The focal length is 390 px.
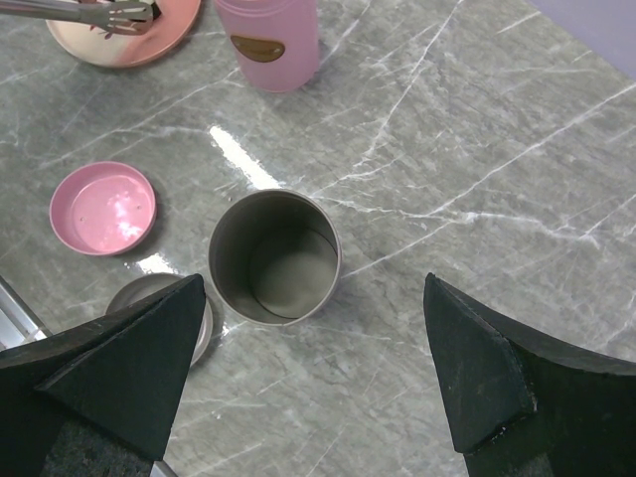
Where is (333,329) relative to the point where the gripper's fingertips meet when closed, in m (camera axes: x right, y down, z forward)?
(0.014, 0.086, 0.290)

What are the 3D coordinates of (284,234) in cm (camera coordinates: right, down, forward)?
(-4.7, -0.3, 45.5)

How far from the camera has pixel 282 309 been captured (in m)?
0.443

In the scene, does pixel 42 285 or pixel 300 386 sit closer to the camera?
pixel 300 386

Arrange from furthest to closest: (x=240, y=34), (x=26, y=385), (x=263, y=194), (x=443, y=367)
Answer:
(x=240, y=34), (x=263, y=194), (x=443, y=367), (x=26, y=385)

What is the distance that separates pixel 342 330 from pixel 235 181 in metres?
0.217

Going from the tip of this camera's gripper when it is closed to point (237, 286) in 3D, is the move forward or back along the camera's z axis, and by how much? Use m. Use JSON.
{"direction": "forward", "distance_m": 0.221}

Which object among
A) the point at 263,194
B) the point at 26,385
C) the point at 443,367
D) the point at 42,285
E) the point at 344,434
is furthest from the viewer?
the point at 42,285

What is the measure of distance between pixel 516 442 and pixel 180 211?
17.72 inches

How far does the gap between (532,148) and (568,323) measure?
208 mm

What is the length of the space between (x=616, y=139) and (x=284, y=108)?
0.405 metres

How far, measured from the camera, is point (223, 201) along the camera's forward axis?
1.535ft

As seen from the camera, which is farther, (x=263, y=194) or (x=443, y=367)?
(x=263, y=194)

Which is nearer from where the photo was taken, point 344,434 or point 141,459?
point 141,459

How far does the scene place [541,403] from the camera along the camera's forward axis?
0.221 ft

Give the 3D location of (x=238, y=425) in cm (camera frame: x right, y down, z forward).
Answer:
(-9.5, 20.7, 42.5)

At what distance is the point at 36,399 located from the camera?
6.4 centimetres

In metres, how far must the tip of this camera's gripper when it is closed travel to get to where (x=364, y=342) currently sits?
0.307

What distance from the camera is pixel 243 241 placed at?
15.18 inches

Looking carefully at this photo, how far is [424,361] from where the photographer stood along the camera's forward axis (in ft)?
1.413

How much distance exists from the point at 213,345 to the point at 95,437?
0.377 meters

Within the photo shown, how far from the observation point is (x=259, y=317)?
0.337 m

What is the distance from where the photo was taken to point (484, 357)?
0.091 meters

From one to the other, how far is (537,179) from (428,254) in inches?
6.31

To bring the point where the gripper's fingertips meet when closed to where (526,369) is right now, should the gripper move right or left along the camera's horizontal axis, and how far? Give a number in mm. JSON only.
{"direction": "right", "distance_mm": 43}

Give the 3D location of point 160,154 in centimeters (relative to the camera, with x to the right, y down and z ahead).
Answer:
(-20.4, -10.1, 48.1)

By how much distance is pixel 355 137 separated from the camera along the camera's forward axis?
1.565 feet
